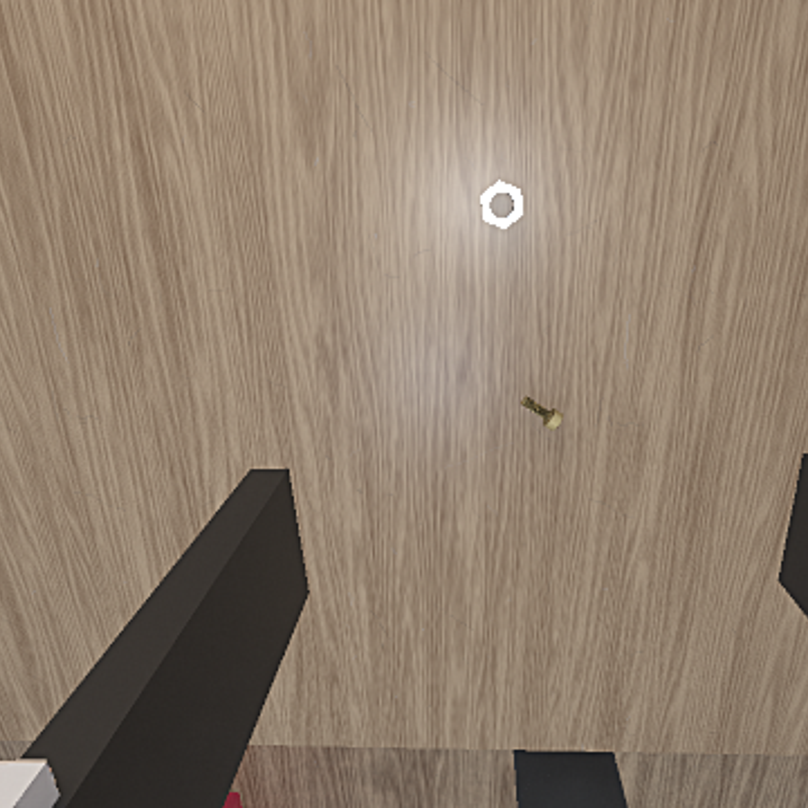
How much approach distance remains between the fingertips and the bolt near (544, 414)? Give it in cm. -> 20.9 cm
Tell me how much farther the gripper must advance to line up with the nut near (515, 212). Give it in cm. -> 20.8 cm
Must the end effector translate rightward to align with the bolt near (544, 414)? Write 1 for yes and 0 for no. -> 1
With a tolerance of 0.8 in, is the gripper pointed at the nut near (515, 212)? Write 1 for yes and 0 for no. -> 0
